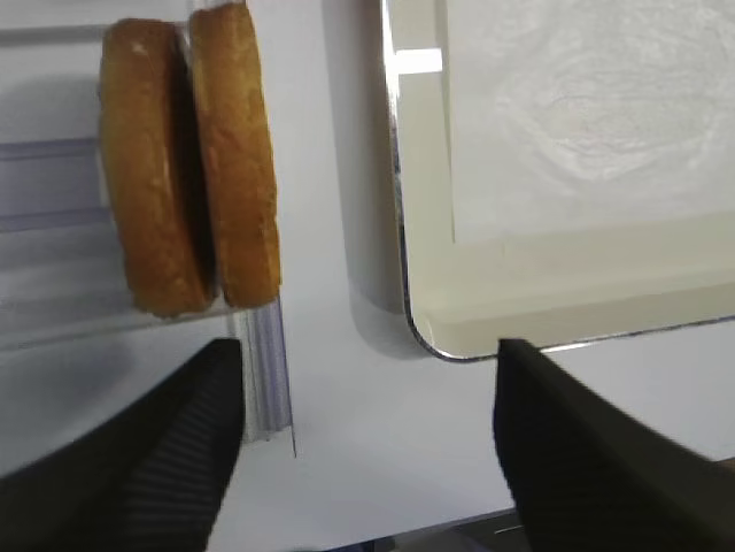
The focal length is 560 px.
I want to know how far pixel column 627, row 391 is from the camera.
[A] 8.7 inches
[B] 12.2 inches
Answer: [B] 12.2 inches
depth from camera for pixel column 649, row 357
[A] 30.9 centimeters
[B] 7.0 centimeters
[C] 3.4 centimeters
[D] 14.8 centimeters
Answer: [A] 30.9 centimeters
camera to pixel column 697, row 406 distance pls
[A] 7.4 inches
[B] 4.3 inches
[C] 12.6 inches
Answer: [C] 12.6 inches
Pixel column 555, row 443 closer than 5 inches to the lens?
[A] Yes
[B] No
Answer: [A] Yes
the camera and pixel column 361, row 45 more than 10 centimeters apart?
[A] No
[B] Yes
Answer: [B] Yes
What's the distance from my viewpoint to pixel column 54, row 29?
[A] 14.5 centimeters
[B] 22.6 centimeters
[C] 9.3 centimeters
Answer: [B] 22.6 centimeters
